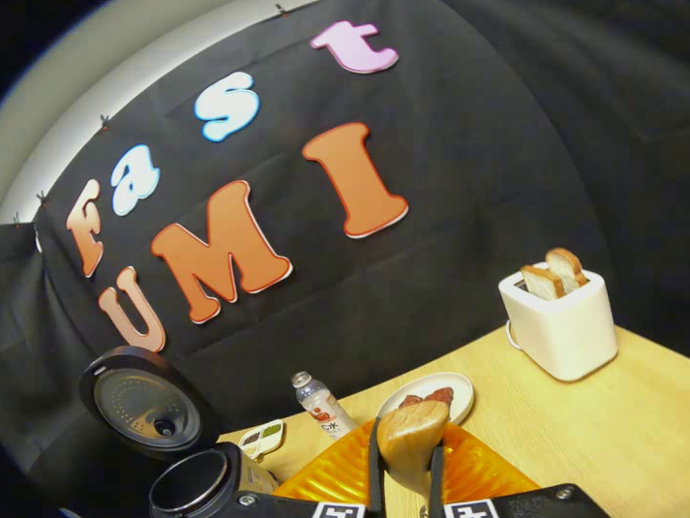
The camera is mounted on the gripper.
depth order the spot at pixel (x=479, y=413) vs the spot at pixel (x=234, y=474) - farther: the spot at pixel (x=479, y=413)
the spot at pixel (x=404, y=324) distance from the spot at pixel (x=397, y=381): 6.6 in
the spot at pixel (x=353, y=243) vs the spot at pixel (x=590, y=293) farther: the spot at pixel (x=353, y=243)
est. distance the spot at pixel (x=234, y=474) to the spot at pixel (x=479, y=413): 16.4 in
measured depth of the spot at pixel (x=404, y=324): 29.7 in
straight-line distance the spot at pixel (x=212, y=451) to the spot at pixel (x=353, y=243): 23.6 in
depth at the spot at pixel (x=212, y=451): 15.9 in
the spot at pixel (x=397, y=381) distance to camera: 28.1 in
